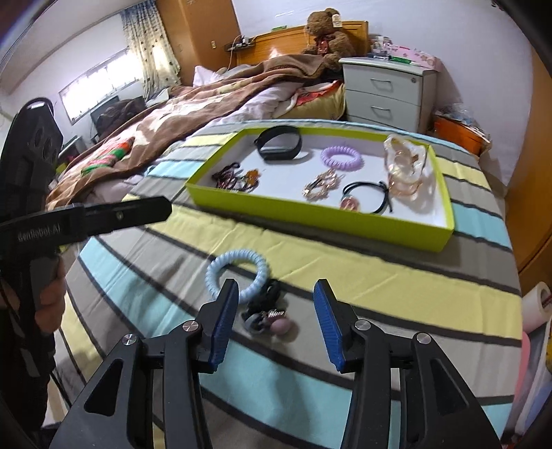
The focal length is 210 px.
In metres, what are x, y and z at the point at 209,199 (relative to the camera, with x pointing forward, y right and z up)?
(0.227, -0.072, 0.036)

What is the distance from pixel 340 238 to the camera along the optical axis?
0.591 feet

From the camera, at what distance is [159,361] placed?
2.42 inches

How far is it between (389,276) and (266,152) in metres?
0.21

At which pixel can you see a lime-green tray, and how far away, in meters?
[311,215], 0.179 meters

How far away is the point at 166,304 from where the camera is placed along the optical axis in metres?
0.17

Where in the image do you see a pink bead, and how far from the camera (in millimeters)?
(281, 326), 131 millimeters

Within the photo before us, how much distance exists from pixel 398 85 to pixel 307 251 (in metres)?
0.90

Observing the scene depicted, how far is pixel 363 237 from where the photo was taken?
0.17 m

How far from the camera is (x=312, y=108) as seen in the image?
825mm

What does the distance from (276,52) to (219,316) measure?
1.99 m

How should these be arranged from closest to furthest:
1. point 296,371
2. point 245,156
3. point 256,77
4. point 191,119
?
point 296,371 → point 245,156 → point 191,119 → point 256,77

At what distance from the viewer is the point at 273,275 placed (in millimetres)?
171

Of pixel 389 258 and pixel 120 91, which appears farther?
pixel 120 91

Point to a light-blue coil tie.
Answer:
(238,276)

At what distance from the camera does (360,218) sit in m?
0.16

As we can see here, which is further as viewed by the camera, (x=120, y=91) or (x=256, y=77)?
(x=120, y=91)

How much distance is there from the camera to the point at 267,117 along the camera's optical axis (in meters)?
0.70

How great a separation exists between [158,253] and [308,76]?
42.18 inches

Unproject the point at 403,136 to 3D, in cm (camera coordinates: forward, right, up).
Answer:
(27.9, 21.4, 15.7)
